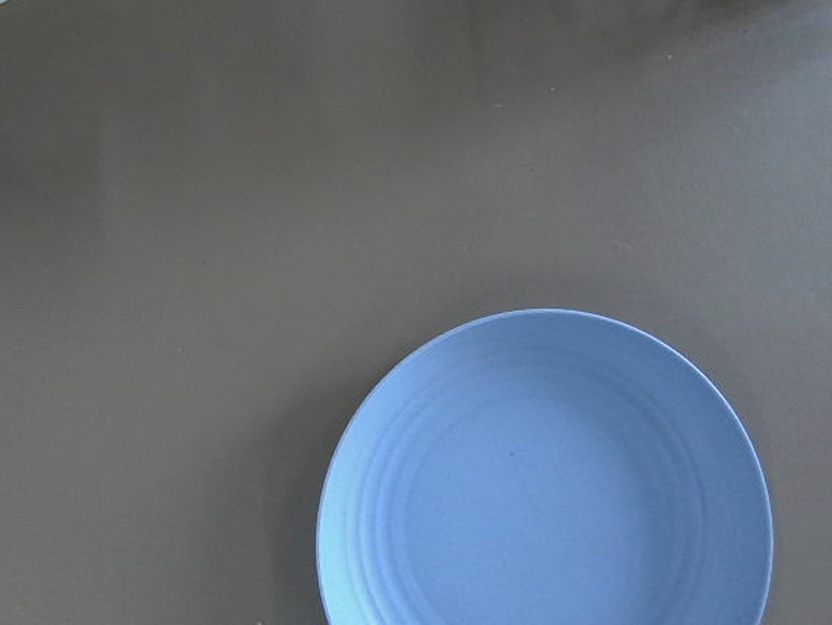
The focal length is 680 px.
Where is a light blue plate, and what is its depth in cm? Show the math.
Pixel: (544, 470)
Opposite edges: (331, 467), (759, 467)
Size in the image = 759 - 331 = 428 px
Actual size: about 21.4 cm
Distance = focal length * actual size / size in the image = 680 * 21.4 / 428 = 34.0 cm
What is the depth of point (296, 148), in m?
0.362
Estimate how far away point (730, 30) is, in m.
0.380
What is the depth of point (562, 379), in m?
0.352
